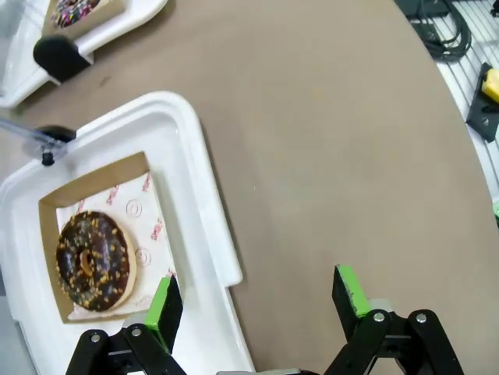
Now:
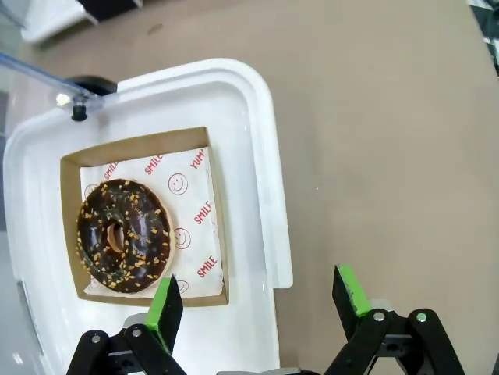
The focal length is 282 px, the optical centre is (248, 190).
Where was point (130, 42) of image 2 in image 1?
[87, 96]
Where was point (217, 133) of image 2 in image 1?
[160, 158]
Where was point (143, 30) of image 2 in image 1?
[95, 83]
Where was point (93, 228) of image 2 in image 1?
[68, 256]
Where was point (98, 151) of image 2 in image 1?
[66, 189]
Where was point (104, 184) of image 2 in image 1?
[73, 217]
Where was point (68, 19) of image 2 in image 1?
[35, 83]
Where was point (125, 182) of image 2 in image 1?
[88, 212]
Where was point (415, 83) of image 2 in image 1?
[336, 71]
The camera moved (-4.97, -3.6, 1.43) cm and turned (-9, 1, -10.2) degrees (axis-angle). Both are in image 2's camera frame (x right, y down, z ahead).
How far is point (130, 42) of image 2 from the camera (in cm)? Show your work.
Match in image 1: (87, 96)
Lens distortion: too large to triangulate
Estimated depth ≈ 24.5 cm
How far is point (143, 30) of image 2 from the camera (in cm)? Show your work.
Match in image 1: (95, 83)
Lens distortion: too large to triangulate
Estimated depth ≈ 24.3 cm
